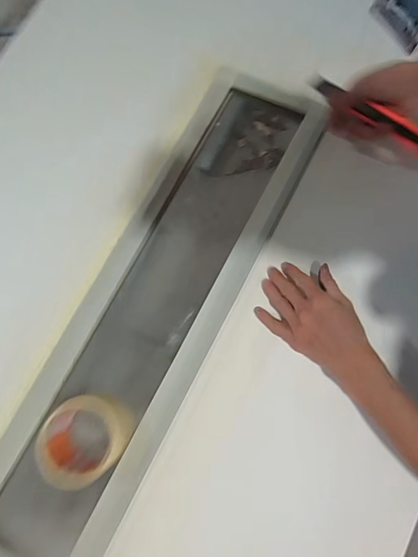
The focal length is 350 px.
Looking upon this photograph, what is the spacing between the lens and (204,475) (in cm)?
50.2

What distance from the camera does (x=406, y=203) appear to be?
46.9 cm

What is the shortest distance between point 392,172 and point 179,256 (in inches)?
39.06

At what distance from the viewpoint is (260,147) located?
1384 mm

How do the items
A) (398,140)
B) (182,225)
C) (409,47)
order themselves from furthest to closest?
(182,225)
(409,47)
(398,140)

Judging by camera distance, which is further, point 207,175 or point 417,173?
point 207,175

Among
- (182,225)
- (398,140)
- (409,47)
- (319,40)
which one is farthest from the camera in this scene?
(182,225)

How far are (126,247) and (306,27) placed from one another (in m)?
0.52

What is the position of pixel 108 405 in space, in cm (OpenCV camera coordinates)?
(-11.8, 15.6, 47.9)

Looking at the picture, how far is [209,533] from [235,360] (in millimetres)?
217

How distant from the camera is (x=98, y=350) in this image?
1.27 metres

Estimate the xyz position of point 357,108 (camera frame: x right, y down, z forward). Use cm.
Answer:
(19.5, -22.4, 41.2)

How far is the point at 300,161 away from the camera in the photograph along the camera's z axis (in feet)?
1.54

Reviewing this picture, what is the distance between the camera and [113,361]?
4.239ft

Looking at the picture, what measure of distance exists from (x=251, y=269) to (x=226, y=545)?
0.36 m

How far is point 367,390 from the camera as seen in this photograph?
354 millimetres

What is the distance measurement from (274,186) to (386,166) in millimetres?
168

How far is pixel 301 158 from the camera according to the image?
0.47 m

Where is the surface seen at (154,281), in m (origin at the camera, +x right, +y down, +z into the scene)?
(-0.184, 0.005, 1.354)

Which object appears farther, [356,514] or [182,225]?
[182,225]

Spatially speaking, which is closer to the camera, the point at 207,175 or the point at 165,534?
the point at 165,534

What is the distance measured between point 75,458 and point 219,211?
3.509ft

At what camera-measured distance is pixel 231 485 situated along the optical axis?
502mm
